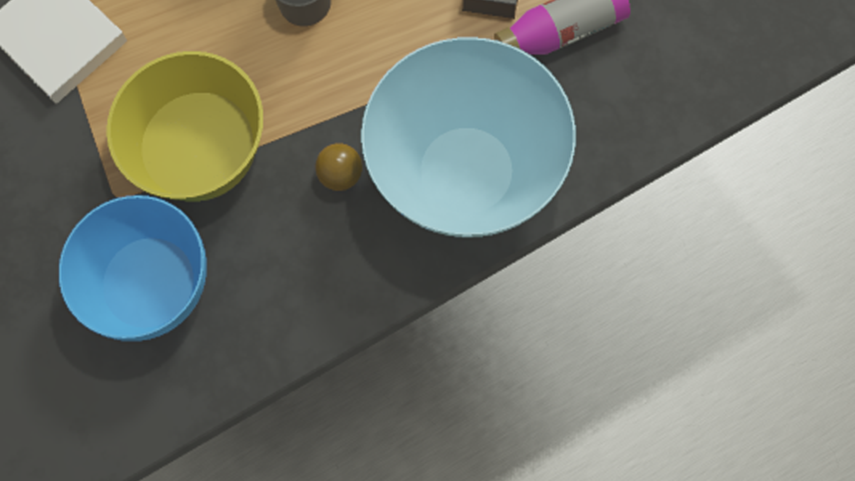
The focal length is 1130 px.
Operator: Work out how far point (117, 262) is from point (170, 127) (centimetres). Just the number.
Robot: 13.9
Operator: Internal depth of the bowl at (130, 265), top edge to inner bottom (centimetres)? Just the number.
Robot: 5.8
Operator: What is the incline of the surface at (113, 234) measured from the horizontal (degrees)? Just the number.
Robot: 62
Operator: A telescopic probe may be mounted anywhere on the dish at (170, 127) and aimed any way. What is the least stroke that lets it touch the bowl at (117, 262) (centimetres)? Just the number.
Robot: 0.5
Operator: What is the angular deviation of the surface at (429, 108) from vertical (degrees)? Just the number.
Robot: 34
